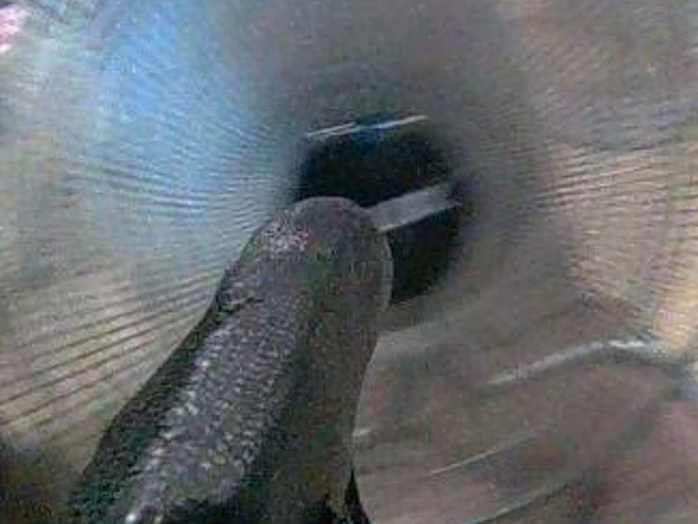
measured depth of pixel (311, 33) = 38.6 cm.
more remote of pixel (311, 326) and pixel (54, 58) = Pixel (54, 58).
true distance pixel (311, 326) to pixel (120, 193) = 33.4 cm.
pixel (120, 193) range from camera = 39.2 cm.
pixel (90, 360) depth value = 40.6 cm.
